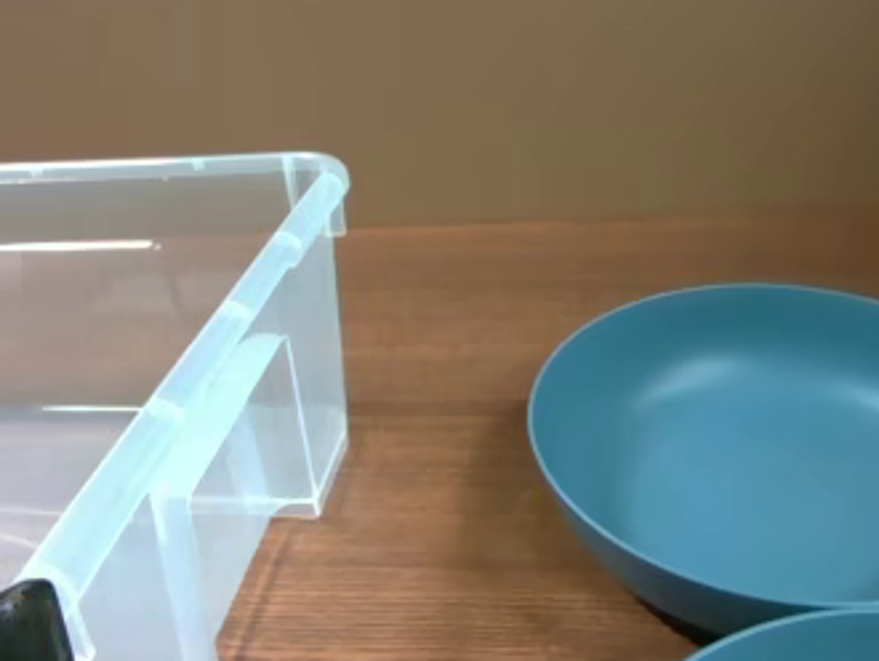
Is the blue bowl at (805, 457) inside 200 millimeters of the manipulator's finger tips? Reply YES or NO.

NO.

What forward advance puts the fingertips level with the container at (89, 302) (mm)? A rough figure will do. Reply in plain English.

The remaining forward travel before the fingers are even with the container at (89, 302) is 306 millimeters.

am i left of the container at (89, 302)
Reply YES or NO.

NO.

